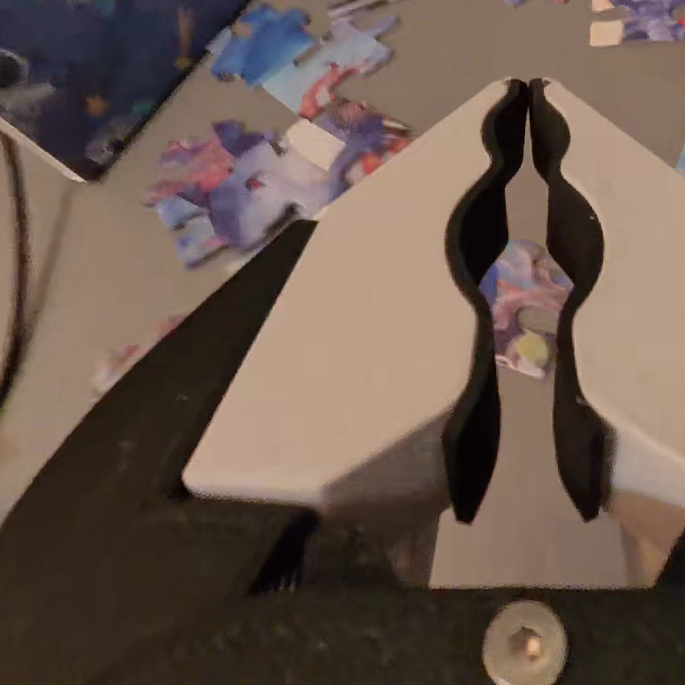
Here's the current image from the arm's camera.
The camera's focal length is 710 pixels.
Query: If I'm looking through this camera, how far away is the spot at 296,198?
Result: Approximately 27 centimetres.
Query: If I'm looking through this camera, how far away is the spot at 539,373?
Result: Approximately 21 centimetres.
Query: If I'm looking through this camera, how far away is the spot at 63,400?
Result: Approximately 27 centimetres.
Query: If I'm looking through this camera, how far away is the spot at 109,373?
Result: Approximately 27 centimetres.
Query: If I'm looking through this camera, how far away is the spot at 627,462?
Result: Approximately 7 centimetres.
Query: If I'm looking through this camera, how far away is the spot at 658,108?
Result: Approximately 22 centimetres.
